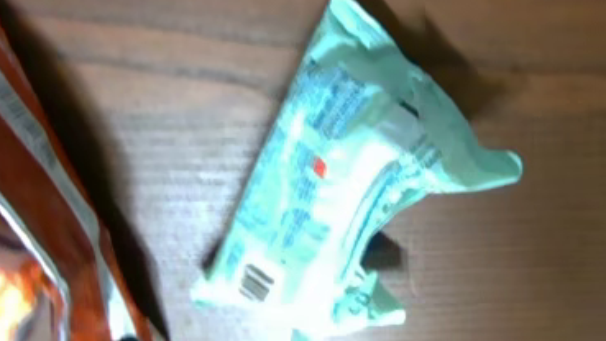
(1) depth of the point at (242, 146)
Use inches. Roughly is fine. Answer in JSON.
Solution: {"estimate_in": 8}
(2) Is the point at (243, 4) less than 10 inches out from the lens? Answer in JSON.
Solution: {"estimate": true}
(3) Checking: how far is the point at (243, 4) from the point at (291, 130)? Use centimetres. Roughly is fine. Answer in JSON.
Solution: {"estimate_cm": 4}
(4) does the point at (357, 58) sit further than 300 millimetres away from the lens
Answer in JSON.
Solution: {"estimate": false}
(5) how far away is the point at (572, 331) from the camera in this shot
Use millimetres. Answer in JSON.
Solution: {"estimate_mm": 236}
